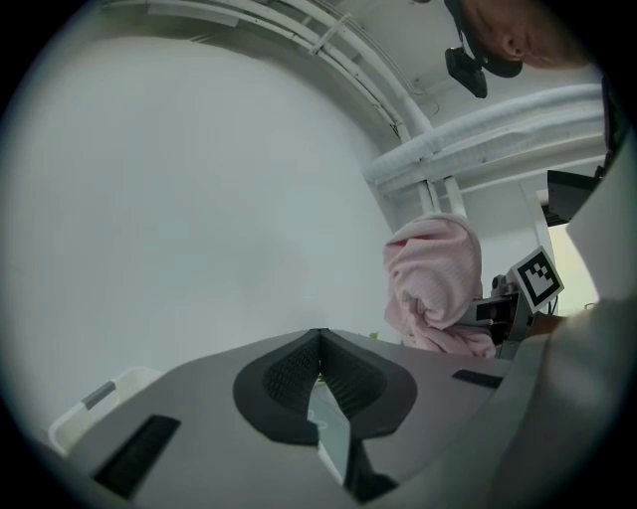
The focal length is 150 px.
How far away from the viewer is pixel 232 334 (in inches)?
15.09

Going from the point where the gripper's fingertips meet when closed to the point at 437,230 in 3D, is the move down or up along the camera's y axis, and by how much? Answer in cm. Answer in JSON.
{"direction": "up", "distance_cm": 8.4}

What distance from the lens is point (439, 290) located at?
0.144 metres

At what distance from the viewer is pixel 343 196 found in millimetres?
788

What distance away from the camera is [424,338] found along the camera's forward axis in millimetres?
165

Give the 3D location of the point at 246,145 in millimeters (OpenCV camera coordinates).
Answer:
(-277, -429, 474)

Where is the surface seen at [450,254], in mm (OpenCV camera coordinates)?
(151, -2, 139)

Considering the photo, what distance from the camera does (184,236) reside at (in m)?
0.338

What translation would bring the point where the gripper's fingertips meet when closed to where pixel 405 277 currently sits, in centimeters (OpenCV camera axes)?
(10.3, -2.6, 6.3)

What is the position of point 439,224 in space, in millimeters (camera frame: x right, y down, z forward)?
(145, -38, 149)

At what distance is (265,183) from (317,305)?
515 millimetres

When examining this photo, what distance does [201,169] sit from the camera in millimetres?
373

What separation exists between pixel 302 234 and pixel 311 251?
0.077m

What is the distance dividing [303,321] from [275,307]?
127 mm

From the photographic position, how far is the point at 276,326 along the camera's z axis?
47.2 centimetres

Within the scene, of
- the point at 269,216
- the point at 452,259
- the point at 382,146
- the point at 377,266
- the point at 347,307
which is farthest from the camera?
the point at 382,146

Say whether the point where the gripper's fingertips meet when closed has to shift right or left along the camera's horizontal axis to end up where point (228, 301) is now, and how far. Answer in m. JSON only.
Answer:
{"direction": "left", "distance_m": 0.270}

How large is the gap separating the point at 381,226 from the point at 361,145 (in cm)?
71.3

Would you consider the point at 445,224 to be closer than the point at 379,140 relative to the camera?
Yes

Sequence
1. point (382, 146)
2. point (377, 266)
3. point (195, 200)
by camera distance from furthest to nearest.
point (382, 146), point (377, 266), point (195, 200)

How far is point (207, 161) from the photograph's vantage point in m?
0.386

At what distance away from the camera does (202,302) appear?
0.349 metres

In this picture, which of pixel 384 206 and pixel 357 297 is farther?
pixel 384 206

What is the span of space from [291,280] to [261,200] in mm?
308

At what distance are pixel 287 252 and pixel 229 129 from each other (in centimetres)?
54.3

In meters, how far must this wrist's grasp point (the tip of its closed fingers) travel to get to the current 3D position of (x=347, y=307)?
0.630

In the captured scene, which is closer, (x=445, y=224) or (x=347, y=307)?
(x=445, y=224)
